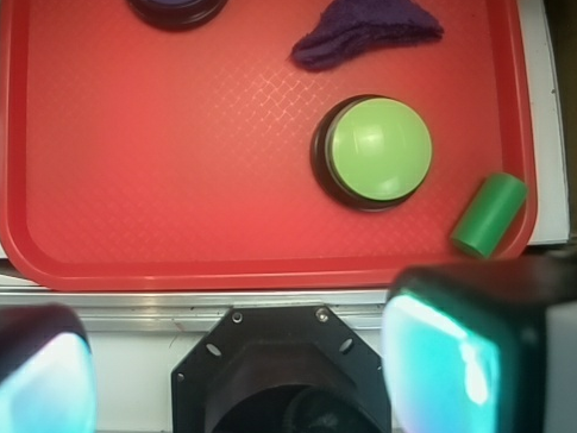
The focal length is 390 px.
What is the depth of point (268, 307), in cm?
28.0
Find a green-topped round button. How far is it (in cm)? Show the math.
Pixel: (377, 142)
Opposite edges: (329, 130), (428, 167)
Size in the image = √((428 - 329)² + (167 - 130)²) = 106 px
Physical size ≈ 7.4 cm
Depth = focal length · physical size / size in the image = 390 · 7.4 / 106 = 27.2 cm
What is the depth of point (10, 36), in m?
0.298
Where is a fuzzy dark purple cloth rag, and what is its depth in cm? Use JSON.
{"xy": [372, 16], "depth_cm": 28.4}
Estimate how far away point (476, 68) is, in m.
0.309
